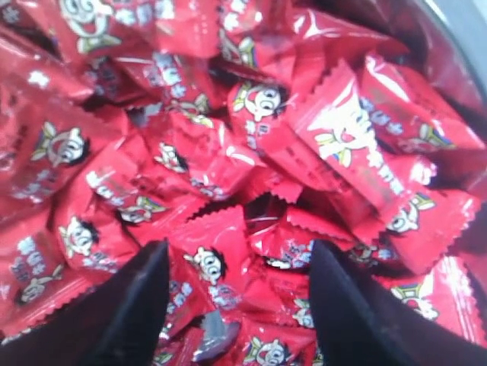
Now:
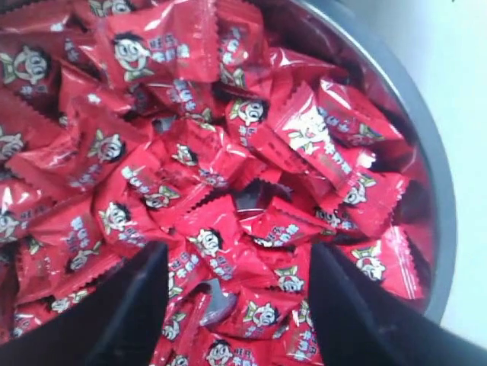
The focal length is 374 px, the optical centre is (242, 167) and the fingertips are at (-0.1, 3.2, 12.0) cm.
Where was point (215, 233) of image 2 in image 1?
[217, 255]
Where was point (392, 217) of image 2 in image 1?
[451, 249]
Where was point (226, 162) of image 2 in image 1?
[227, 169]
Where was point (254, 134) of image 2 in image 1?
[267, 134]
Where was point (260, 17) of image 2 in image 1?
out of view
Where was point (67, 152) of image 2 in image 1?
[2, 154]
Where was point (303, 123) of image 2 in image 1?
[339, 120]
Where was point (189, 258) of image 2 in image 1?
[180, 288]
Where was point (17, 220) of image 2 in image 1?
out of view
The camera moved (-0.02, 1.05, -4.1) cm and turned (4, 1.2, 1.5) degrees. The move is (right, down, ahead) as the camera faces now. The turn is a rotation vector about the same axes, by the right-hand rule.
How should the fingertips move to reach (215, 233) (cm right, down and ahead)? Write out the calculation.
Match in image 1: (217, 255)
Lens distortion: small
Corrected for the turn = (217, 255) rotated by (-4, -1.2, -1.5) degrees = (211, 284)
Parallax in y = 284 - 233 = 51 px
Pixels from centre = 284 - 167 = 117 px
Depth = (focal length * move down - pixels from centre * move ahead) / parallax = (374 * 1.05 - 117 * (-4.1)) / 51 = (392.7 - (-479.7)) / 51 = 872.4 / 51 = 17.1 cm
Right of the camera = (x - centre x) * depth / focal length = (215 - 242) * 17.1 / 374 = -1.2 cm
Down from the camera = (y - centre y) * depth / focal length = (233 - 167) * 17.1 / 374 = 3.0 cm
From the fingertips = (right, down, depth) - fingertips = (-1.2, 3.0, 17.1) - (-0.1, 3.2, 12.0) = (-1.1, -0.2, 5.1) cm
Between the fingers? no
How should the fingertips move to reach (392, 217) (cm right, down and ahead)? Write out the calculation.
Match in image 1: (451, 249)
Lens distortion: small
Corrected for the turn = (451, 249) rotated by (-4, -1.2, -1.5) degrees = (447, 270)
Parallax in x = 447 - 392 = 55 px
Pixels from centre = 447 - 242 = 205 px
Depth = (focal length * move right - pixels from centre * move ahead) / parallax = (374 * (-0.02) - 205 * (-4.1)) / 55 = (-7.48 - (-840.5)) / 55 = 833.02 / 55 = 15.1 cm
Right of the camera = (x - centre x) * depth / focal length = (392 - 242) * 15.1 / 374 = 6.1 cm
Down from the camera = (y - centre y) * depth / focal length = (217 - 167) * 15.1 / 374 = 2.0 cm
From the fingertips = (right, down, depth) - fingertips = (6.1, 2.0, 15.1) - (-0.1, 3.2, 12.0) = (6.2, -1.2, 3.1) cm
Between the fingers? no
